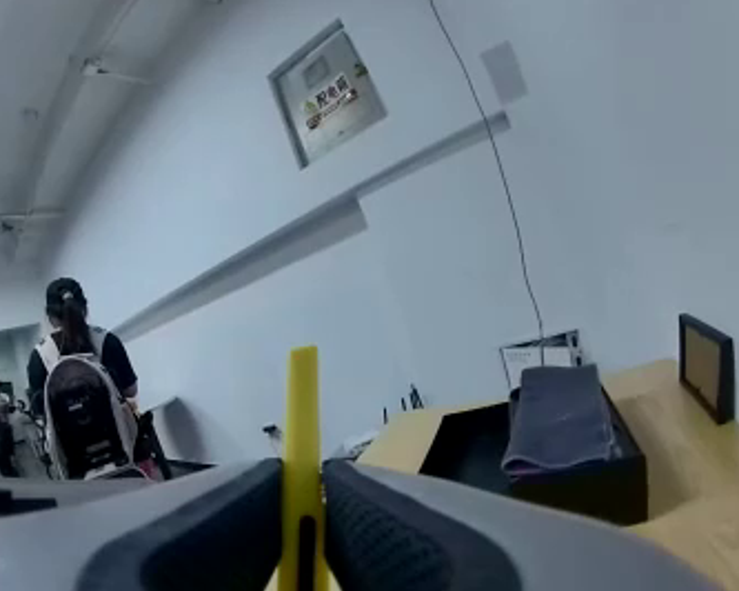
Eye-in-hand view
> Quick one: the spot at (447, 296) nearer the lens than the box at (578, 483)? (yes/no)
No.
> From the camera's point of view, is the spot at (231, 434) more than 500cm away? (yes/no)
No.
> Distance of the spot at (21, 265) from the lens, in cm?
Approximately 311.2cm.
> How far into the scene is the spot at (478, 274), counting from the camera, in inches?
Approximately 48.7in.
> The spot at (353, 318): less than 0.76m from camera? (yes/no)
No.
